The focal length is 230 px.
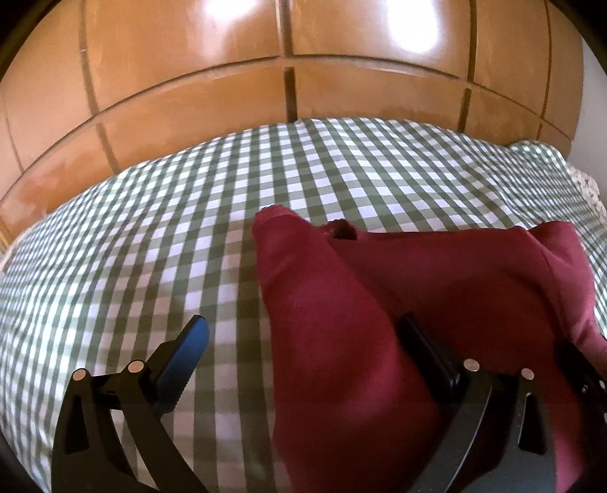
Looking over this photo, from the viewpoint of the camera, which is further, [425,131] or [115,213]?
[425,131]

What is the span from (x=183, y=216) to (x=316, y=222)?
5.20 inches

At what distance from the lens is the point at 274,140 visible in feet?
1.039

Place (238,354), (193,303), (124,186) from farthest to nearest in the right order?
1. (124,186)
2. (193,303)
3. (238,354)

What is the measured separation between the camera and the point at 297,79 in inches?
13.02

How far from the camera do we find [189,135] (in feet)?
1.209

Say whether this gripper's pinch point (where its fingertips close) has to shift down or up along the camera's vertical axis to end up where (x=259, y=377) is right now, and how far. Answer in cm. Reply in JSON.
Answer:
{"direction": "down", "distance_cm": 3.1}

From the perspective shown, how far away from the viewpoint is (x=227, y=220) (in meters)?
0.202

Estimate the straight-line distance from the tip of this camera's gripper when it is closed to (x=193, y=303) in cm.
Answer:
7.8

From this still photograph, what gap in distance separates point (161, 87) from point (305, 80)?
0.266 meters

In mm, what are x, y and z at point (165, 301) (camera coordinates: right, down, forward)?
(-102, 33, 148)

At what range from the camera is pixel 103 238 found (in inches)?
7.82

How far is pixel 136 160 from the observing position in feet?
1.214

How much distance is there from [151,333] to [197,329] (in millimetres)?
71

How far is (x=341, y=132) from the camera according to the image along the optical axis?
12.88 inches

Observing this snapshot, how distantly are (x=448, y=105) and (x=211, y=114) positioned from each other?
0.497 metres

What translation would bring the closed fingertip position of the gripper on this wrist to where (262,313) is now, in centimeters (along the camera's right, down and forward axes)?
(-2.6, 0.0, 1.1)

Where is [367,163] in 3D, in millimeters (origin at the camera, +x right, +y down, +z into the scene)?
(76, -114, 268)

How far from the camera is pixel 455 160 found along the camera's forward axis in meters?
0.280

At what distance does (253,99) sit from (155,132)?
20.2 centimetres

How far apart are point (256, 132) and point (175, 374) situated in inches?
14.69

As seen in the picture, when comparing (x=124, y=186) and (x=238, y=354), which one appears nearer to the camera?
(x=238, y=354)

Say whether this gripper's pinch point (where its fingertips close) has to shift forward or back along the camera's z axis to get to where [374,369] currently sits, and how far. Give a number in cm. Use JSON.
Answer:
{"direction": "back", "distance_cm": 5.1}

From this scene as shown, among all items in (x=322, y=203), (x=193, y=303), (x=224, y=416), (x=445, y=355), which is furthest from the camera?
(x=322, y=203)

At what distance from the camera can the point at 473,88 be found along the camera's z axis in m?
0.331

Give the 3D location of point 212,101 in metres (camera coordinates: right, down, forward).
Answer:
(-0.166, -0.277, 0.332)

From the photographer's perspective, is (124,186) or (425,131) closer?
(124,186)
